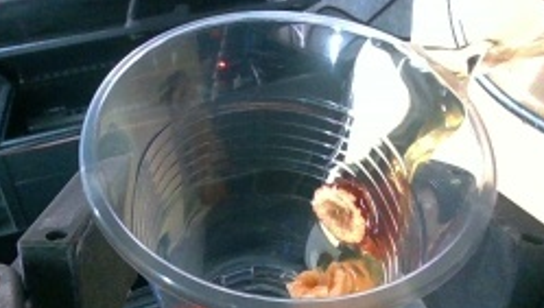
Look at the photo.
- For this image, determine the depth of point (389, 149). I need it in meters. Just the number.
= 0.107
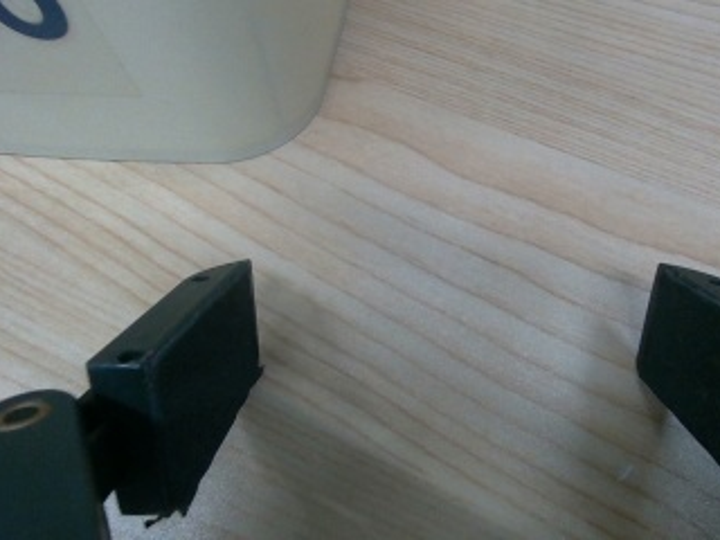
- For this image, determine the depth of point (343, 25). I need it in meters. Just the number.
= 0.174
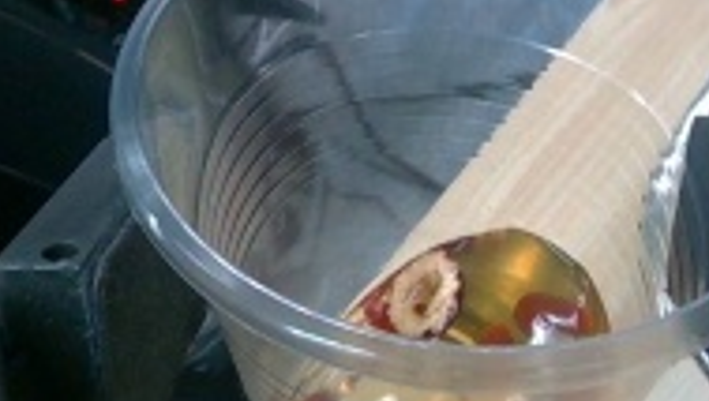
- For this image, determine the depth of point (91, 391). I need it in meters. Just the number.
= 0.077
